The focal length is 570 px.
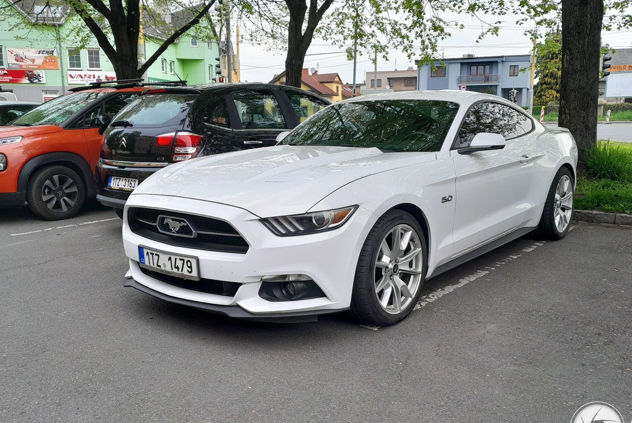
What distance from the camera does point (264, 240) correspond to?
3192mm

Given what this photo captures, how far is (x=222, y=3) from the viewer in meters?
16.7

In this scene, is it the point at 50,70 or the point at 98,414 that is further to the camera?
the point at 50,70

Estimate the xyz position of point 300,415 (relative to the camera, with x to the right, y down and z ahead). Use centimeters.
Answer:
(-7, 94, 265)

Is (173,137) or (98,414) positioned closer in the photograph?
(98,414)

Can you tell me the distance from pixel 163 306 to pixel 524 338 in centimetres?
243

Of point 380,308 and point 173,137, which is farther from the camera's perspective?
point 173,137

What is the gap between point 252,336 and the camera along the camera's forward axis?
3.54 metres

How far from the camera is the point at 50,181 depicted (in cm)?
738

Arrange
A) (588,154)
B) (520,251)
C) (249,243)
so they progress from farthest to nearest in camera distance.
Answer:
(588,154) > (520,251) > (249,243)

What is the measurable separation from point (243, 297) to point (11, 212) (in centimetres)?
612

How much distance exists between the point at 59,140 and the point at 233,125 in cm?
255

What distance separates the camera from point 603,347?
3.31 metres

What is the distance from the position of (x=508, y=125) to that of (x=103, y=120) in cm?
520

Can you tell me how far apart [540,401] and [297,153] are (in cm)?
242

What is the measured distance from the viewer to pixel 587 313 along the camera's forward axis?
385 centimetres

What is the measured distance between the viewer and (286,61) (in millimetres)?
13487

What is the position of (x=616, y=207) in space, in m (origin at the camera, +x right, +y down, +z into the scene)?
(3.59, -0.05, 6.79)

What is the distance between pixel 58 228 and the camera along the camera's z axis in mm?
6897

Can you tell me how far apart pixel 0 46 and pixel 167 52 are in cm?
1204

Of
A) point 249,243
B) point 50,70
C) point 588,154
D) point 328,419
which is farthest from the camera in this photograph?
point 50,70

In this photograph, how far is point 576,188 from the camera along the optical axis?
7.80 metres

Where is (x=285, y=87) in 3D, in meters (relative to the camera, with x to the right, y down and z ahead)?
(-0.39, -1.55, 7.23)
